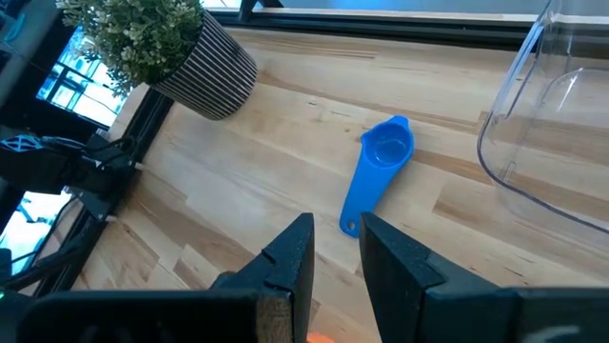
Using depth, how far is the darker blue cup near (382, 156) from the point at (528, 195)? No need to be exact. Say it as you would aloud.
Fourteen centimetres
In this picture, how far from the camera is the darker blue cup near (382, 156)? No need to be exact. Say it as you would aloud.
Thirty-three centimetres
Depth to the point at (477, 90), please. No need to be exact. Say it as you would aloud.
Thirty-two centimetres
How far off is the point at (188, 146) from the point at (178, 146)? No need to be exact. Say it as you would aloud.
Three centimetres
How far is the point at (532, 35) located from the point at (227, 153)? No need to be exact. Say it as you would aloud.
Thirty-nine centimetres
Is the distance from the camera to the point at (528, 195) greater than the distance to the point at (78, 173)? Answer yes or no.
No
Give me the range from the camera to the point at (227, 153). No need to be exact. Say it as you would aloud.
Forty-seven centimetres
